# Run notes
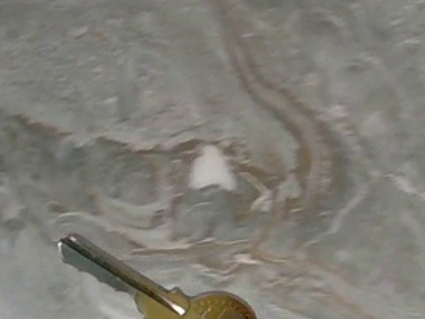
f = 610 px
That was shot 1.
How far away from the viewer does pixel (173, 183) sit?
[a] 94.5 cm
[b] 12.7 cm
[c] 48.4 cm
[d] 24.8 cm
[d] 24.8 cm
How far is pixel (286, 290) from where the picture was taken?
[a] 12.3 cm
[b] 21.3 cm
[b] 21.3 cm
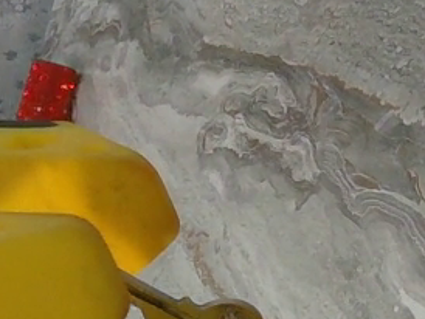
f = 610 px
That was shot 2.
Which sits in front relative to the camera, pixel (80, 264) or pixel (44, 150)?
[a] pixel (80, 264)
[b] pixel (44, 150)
[a] pixel (80, 264)
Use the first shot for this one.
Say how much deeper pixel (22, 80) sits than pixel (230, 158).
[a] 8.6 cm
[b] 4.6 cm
[a] 8.6 cm
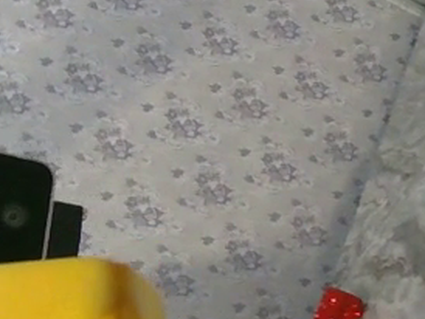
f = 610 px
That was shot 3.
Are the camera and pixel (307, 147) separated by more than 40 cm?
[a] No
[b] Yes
[b] Yes
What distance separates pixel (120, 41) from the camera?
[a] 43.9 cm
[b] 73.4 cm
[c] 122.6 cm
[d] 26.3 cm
[b] 73.4 cm
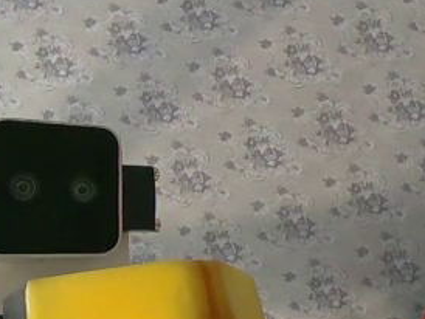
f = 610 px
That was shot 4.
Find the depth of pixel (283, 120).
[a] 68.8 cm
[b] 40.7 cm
[a] 68.8 cm
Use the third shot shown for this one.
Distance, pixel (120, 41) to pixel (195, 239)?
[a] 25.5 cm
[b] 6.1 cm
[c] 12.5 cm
[a] 25.5 cm
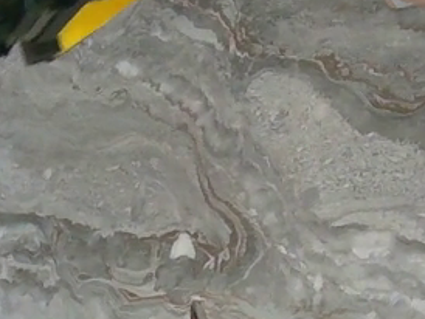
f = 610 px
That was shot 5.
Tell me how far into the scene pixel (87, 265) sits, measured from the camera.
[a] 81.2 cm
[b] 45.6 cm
[b] 45.6 cm
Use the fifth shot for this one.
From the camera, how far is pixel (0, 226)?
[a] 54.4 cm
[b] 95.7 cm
[a] 54.4 cm
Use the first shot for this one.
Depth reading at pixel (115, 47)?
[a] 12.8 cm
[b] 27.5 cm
[b] 27.5 cm
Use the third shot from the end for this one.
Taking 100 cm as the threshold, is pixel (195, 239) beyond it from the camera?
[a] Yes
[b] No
[b] No
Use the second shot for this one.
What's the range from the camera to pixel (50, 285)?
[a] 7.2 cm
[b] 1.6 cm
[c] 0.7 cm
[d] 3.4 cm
[a] 7.2 cm
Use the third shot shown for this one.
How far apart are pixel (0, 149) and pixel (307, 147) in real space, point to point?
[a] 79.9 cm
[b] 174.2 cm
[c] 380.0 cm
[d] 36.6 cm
[d] 36.6 cm
